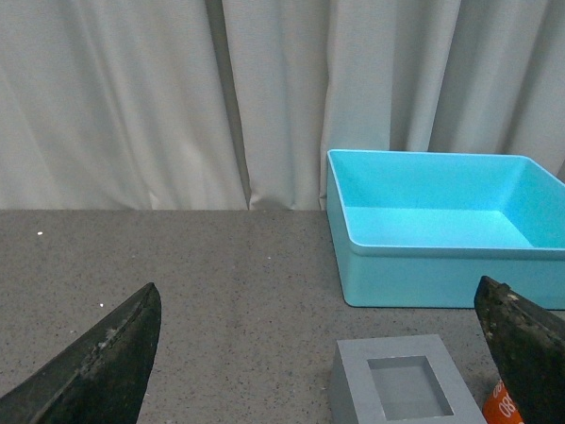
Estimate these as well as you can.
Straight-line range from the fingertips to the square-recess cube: 0.24 m.
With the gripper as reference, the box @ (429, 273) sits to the right.
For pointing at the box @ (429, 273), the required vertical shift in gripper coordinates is down.
